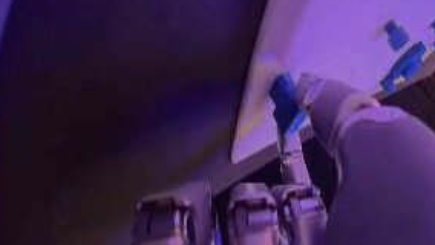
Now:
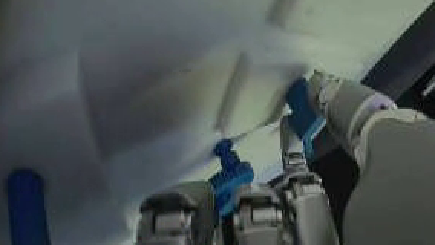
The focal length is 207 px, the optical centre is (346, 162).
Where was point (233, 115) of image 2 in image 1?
out of view
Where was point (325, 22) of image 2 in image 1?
out of view
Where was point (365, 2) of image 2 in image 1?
out of view
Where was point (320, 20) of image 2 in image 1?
out of view
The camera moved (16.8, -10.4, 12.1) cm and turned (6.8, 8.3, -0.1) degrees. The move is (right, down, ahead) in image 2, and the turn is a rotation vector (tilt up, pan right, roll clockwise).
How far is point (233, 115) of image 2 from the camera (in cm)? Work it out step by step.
In image 1: out of view, so can't triangulate
Depth by eye ≈ 10.8 cm
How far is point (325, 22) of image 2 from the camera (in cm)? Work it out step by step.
In image 1: out of view, so can't triangulate
Depth by eye ≈ 10.1 cm
